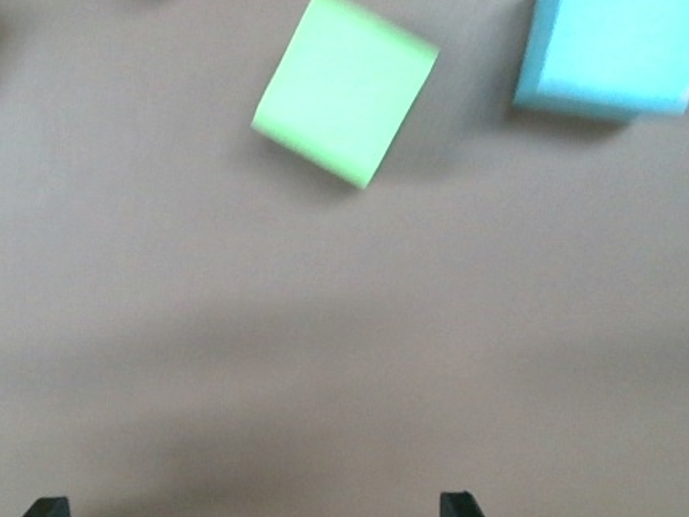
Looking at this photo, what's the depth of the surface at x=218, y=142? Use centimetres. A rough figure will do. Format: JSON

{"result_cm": 34}

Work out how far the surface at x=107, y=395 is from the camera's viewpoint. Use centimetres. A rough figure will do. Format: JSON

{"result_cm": 37}

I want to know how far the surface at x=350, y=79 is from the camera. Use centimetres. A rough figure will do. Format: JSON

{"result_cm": 28}

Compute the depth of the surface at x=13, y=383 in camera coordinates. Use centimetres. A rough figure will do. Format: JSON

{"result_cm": 38}

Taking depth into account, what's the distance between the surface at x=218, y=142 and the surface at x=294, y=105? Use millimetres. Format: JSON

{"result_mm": 80}

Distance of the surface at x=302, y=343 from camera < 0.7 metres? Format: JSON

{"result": true}

